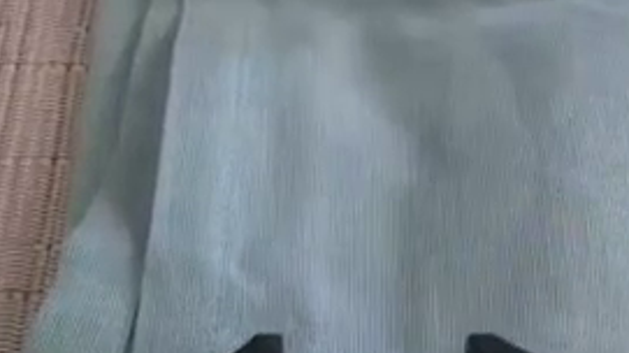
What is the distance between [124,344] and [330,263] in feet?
0.15

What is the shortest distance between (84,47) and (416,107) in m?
0.09

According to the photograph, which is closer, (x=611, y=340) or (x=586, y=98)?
(x=611, y=340)

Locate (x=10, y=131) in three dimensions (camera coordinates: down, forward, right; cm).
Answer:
(-1.1, 18.2, -7.2)

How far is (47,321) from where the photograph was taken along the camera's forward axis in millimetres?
154

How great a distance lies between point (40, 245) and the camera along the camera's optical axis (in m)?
0.17

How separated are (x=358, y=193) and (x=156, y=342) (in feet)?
0.18

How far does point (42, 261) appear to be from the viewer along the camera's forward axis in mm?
165

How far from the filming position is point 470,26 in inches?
7.58

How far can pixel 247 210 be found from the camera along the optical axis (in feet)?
0.55

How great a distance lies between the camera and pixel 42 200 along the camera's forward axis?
172mm

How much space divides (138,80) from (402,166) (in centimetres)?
6.7

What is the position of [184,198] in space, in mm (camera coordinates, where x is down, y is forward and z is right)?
(5, 169, -29)

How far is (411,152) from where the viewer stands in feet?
0.58

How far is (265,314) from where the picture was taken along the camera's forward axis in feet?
0.50

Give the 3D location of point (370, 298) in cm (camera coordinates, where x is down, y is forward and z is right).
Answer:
(2.6, 15.7, 1.2)

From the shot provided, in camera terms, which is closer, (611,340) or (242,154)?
(611,340)

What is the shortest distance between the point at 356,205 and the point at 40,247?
0.07 meters

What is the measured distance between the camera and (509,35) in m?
0.19

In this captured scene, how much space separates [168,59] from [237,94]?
0.02 meters
